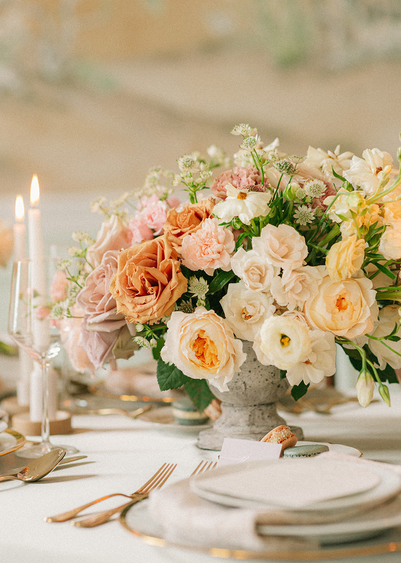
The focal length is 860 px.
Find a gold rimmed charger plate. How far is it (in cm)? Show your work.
Location: (129, 397)
Edges: (88, 390), (181, 396)
Apparent size = √((181 − 88)² + (396 − 390)²) = 93 px
Real size ≈ 13.8 cm
Distance from the camera = focal length × real size / apparent size = 860 × 13.8 / 93 = 127.6 cm
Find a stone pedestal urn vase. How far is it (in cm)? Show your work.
Location: (247, 404)
Edges: (217, 448), (274, 366)
Apparent size = √((274 − 217)² + (448 − 366)²) = 100 px
Real size ≈ 11.7 cm
Distance from the camera = focal length × real size / apparent size = 860 × 11.7 / 100 = 100.6 cm
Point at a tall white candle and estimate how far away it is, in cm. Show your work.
Location: (21, 256)
Edges: (18, 195), (25, 404)
Apparent size = √((25 − 18)² + (404 − 195)²) = 209 px
Real size ≈ 30.8 cm
Distance from the camera = focal length × real size / apparent size = 860 × 30.8 / 209 = 126.7 cm
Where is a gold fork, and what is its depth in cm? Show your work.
Location: (120, 508)
Edges: (73, 525), (215, 462)
Apparent size = √((215 − 73)² + (525 − 462)²) = 155 px
Real size ≈ 14.4 cm
Distance from the camera = focal length × real size / apparent size = 860 × 14.4 / 155 = 79.9 cm
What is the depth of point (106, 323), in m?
0.98
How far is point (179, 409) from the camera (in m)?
1.13
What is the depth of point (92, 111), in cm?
171.0
